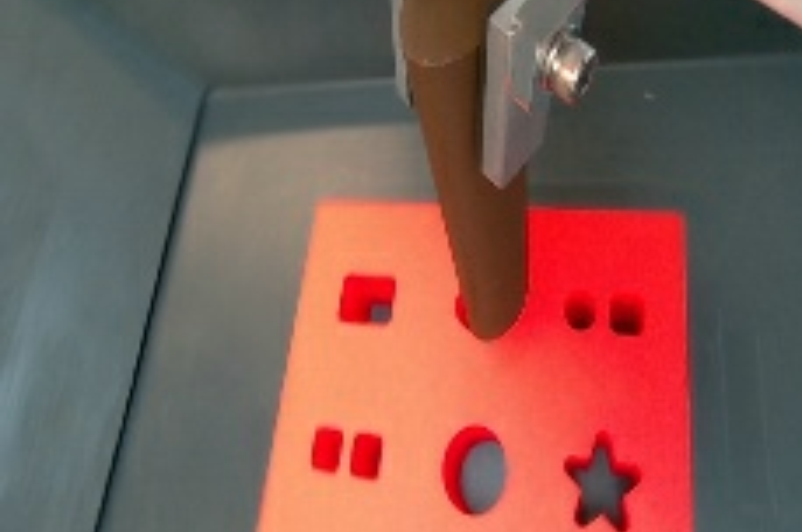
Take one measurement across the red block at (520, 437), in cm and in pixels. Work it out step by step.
Physical size ≈ 22.9 cm
Edges: (274, 437), (688, 437)
Size in pixels = 688 - 274 = 414 px
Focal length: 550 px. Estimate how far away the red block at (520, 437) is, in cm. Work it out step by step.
Depth = focal length · physical size / size in pixels = 550 · 22.9 / 414 = 30.4 cm
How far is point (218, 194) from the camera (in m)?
0.45
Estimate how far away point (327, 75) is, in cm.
45.6
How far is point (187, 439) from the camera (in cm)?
39.1
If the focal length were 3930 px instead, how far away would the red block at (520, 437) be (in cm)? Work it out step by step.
Depth = focal length · physical size / size in pixels = 3930 · 22.9 / 414 = 217.4 cm
